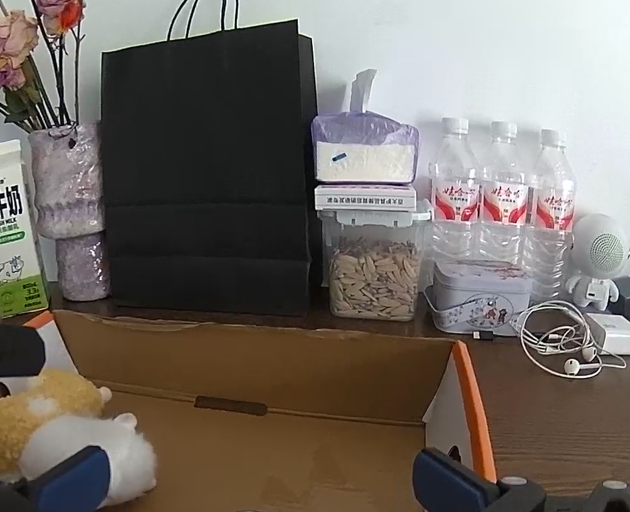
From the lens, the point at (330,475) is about 0.27 m away.
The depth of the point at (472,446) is 0.20 m.
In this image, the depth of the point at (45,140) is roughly 0.51 m.
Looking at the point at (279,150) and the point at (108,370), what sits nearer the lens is the point at (108,370).
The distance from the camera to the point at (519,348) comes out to 0.44 m.
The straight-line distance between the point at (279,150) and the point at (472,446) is 0.36 m.
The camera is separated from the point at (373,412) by 0.32 m.
